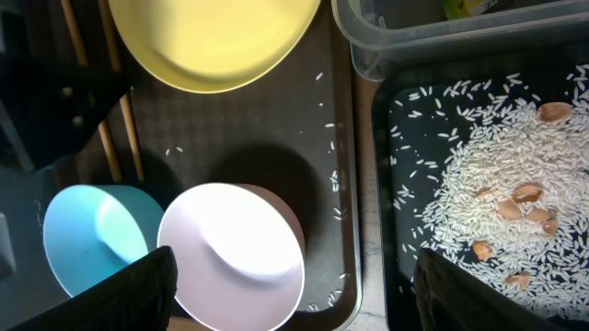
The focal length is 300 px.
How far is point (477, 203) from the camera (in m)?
0.202
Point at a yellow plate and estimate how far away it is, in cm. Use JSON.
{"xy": [207, 44], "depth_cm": 24.1}
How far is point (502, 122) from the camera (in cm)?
19.1
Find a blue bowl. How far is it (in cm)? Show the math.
Location: (103, 219)
Opposite edges: (47, 256), (148, 196)
Span in the image = √((148 - 47)² + (256 - 196)²) = 117 px
Physical span ≈ 10.8 cm
Distance = focal length × physical span / span in the image = 300 × 10.8 / 117 = 27.7 cm
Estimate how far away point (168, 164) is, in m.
0.273
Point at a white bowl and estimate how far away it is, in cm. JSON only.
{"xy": [232, 233], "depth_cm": 26.2}
